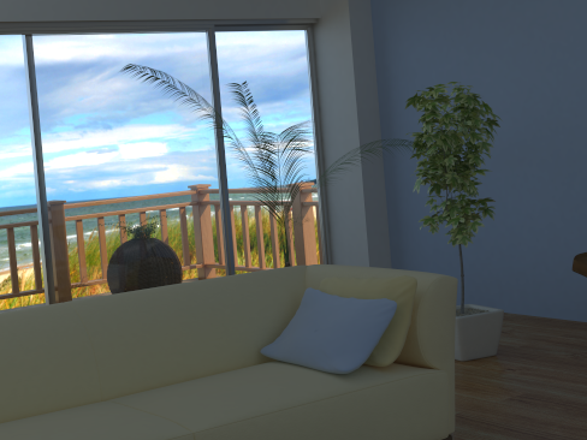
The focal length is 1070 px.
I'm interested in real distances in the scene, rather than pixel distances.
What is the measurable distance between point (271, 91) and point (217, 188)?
828 millimetres

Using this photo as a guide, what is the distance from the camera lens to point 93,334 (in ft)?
12.5

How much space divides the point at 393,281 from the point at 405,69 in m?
3.47

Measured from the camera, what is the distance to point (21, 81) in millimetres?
6197

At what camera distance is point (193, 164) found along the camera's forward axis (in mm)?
6936

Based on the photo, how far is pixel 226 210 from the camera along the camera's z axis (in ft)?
23.2

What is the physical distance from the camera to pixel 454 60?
680 cm

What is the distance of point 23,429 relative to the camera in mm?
3319

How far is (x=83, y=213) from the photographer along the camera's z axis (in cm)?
647

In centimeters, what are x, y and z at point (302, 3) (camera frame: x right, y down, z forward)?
(6, -151, 737)

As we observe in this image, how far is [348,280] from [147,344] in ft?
2.66

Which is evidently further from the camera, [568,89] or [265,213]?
[265,213]

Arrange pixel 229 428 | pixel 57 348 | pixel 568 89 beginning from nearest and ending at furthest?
pixel 229 428, pixel 57 348, pixel 568 89

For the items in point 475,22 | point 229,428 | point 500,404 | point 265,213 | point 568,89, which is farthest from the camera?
point 265,213

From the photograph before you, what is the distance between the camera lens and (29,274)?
6259 mm

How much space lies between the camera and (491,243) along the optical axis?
22.1 ft

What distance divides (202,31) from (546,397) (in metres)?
3.46

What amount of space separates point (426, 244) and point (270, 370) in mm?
3448

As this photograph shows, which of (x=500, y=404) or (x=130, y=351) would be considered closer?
(x=130, y=351)

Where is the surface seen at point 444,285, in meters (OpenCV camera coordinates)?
(0.55, 0.24, 3.97)

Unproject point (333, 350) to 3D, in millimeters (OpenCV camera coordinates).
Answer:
(139, 459, 3816)

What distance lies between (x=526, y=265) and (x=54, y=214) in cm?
285

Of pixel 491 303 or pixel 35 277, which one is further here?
pixel 491 303
